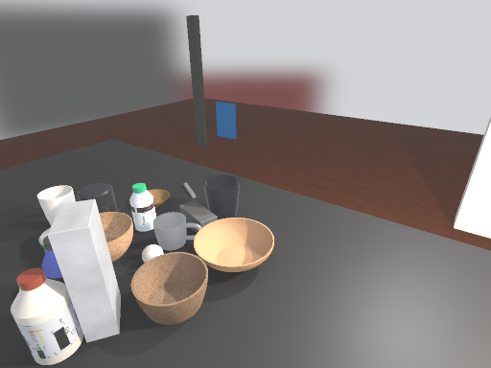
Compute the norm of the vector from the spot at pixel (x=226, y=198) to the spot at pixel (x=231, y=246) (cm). 12.1
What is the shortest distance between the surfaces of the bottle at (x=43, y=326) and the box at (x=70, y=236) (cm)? 0.7
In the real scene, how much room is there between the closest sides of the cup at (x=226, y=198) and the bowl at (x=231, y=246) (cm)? 5.6
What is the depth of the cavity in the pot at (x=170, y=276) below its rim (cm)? 5.5
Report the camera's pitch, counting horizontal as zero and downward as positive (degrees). 26
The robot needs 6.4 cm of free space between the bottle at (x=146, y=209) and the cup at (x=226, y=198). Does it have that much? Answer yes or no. yes
